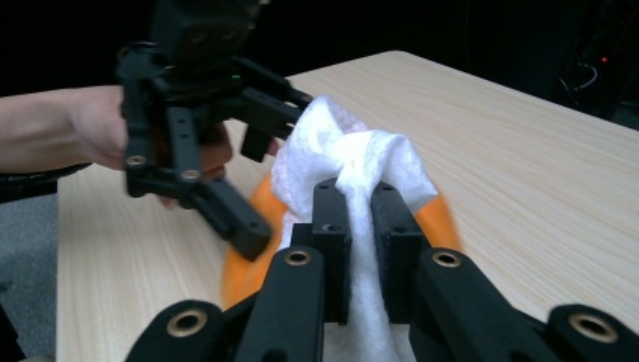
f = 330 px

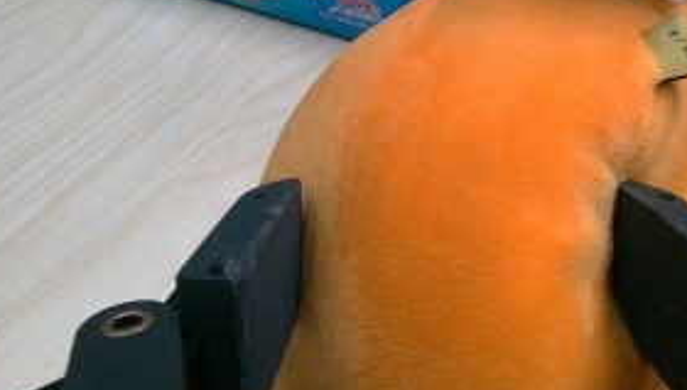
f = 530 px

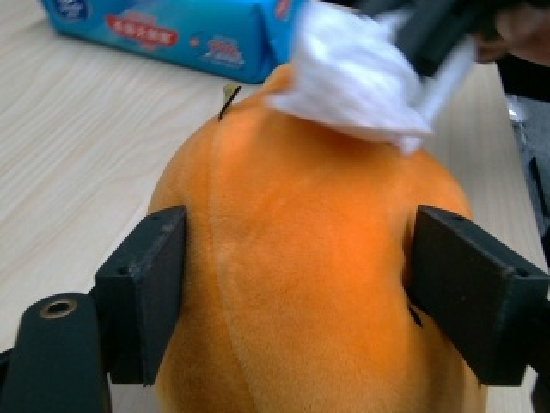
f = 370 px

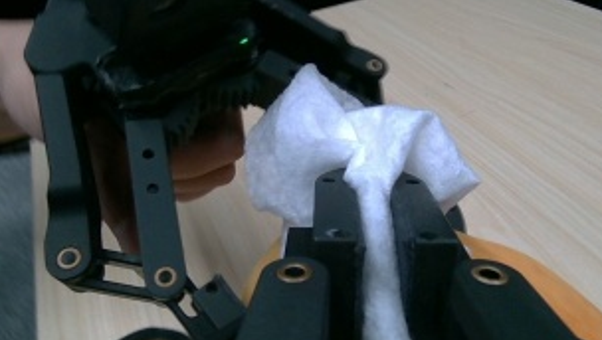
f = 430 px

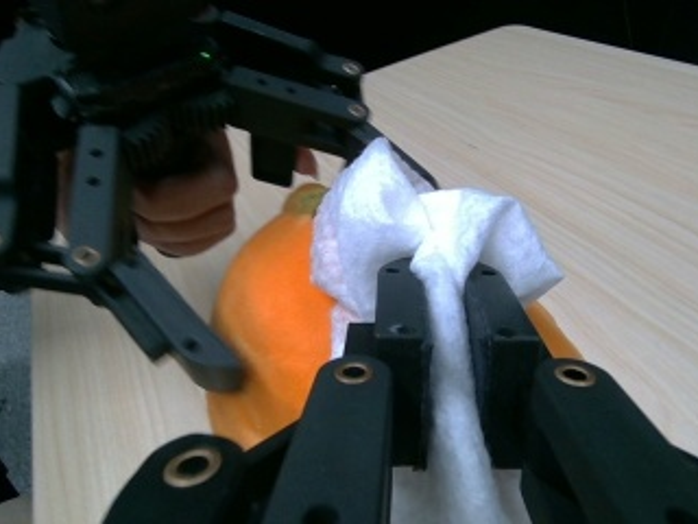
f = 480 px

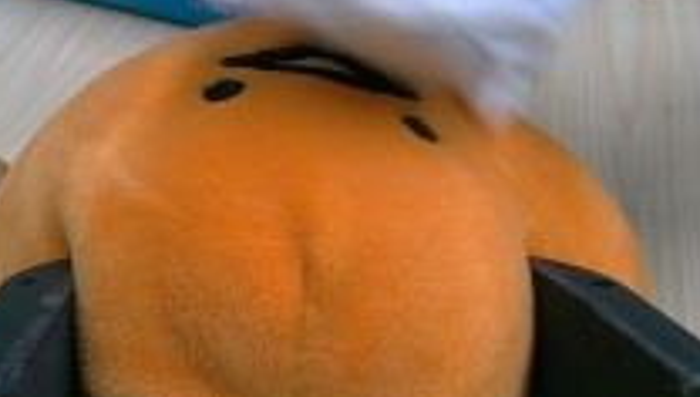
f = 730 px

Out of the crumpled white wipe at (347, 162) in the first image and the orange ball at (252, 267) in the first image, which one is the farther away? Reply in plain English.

The orange ball is farther.

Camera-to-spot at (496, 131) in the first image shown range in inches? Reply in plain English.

The depth is 15.8 in.

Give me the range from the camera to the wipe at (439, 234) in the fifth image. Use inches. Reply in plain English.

Roughly 3.8 in from the viewpoint.

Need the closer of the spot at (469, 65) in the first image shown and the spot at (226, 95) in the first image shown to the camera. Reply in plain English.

I'd say the spot at (226, 95) in the first image shown.

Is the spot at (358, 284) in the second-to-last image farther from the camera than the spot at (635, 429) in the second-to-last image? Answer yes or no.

Yes.

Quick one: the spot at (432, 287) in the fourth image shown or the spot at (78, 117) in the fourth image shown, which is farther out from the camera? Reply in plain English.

The spot at (78, 117) in the fourth image shown is further away.

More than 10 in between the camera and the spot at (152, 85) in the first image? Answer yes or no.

No.

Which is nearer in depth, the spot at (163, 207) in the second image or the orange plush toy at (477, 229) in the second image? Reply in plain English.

the orange plush toy at (477, 229) in the second image

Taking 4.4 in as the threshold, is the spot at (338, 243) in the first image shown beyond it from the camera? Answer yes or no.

No.

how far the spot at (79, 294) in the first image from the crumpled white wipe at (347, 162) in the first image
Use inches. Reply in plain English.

Approximately 10.0 in.

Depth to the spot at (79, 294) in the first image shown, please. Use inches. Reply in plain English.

The camera is 9.5 in from the spot at (79, 294) in the first image shown.

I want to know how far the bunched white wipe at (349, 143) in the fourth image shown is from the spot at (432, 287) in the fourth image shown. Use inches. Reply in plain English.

I get 1.5 in.

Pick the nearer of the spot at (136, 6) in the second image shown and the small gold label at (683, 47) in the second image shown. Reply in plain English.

The small gold label at (683, 47) in the second image shown, it seems.

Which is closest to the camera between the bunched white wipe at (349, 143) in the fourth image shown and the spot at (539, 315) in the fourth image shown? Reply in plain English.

That would be the spot at (539, 315) in the fourth image shown.

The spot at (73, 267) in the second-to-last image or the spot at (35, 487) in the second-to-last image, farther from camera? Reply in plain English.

The spot at (35, 487) in the second-to-last image is deeper.

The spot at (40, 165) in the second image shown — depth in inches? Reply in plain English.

Estimated at 8.7 in.

